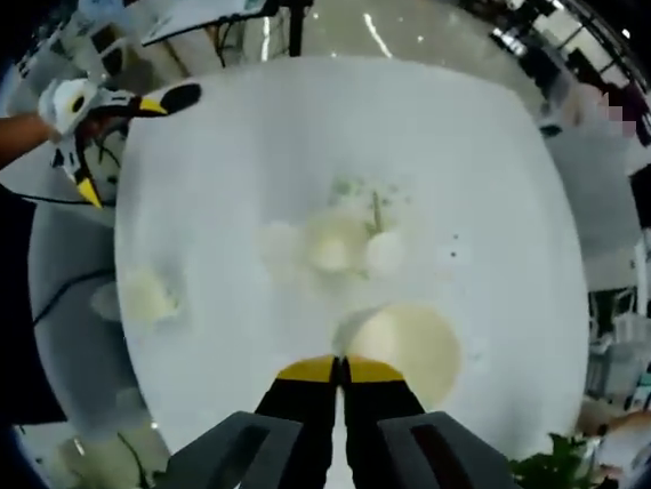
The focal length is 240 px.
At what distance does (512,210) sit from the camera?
0.42 meters

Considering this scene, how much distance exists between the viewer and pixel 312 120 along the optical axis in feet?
1.31

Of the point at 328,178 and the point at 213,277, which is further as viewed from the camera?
the point at 328,178

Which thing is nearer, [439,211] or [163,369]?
[163,369]

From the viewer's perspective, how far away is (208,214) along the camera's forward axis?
0.34 meters

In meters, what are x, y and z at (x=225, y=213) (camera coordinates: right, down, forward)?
(-0.154, -0.048, 0.349)

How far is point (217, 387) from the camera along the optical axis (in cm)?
29.3

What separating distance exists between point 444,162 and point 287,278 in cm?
36.6

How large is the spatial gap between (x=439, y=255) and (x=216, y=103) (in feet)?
1.67

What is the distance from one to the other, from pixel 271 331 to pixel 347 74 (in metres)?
0.53

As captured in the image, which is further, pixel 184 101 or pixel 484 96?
pixel 484 96

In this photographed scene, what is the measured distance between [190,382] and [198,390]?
0.69 inches

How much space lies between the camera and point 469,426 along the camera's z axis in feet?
1.04

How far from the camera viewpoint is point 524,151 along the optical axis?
48.2 cm

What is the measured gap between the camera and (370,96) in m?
0.43

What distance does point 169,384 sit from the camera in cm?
28.1

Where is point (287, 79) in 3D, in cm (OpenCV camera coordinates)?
(-8.4, -34.5, 41.7)
